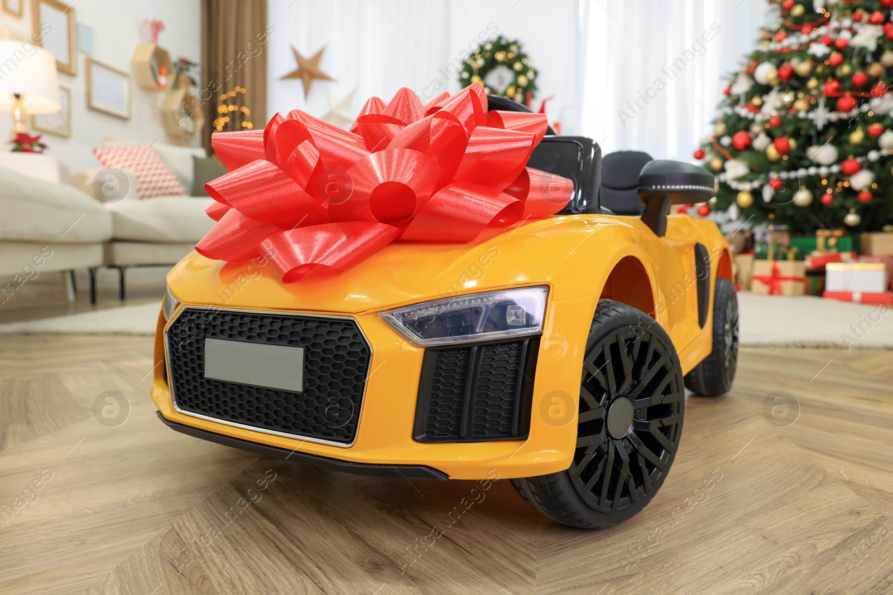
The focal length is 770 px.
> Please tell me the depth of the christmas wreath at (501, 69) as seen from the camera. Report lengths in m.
3.597 meters
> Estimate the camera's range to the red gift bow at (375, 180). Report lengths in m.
1.044 meters
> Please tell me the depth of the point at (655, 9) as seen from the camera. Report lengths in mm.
3385 millimeters
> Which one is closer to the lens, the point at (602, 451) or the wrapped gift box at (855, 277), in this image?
The point at (602, 451)
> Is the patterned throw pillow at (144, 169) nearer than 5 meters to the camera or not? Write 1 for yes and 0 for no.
1
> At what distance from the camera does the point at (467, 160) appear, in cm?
107.1 centimeters
